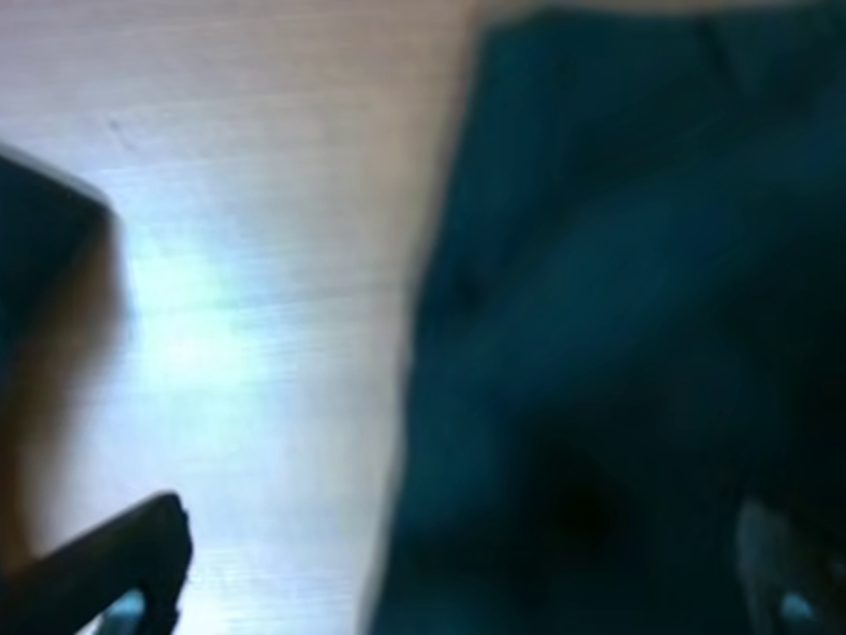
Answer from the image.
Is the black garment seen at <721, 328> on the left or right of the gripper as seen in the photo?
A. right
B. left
A.

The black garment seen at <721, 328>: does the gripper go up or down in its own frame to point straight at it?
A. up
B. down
B.

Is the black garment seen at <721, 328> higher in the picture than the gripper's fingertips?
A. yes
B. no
A.

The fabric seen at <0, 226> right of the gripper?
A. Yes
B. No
B.

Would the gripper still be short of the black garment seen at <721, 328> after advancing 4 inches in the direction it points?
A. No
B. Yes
B.

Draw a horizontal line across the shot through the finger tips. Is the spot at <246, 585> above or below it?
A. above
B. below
B.

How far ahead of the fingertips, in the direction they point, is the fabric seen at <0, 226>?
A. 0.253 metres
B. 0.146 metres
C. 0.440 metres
B.

